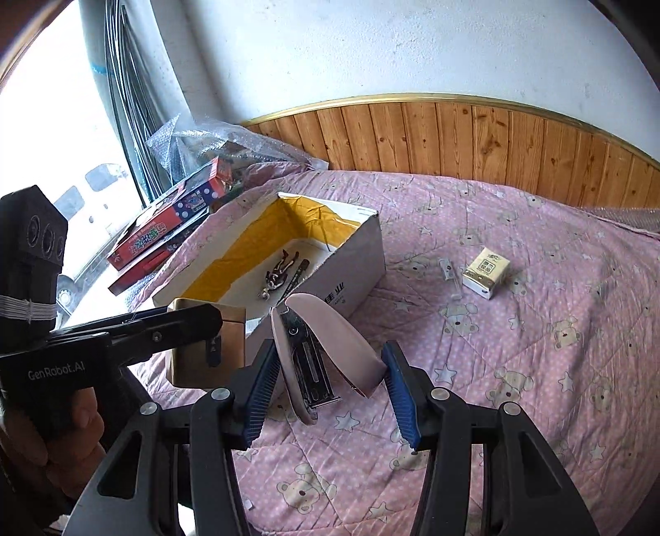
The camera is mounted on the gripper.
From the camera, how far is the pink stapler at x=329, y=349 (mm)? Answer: 105 mm
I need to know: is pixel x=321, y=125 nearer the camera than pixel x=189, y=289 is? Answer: No
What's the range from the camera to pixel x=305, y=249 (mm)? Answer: 509 mm
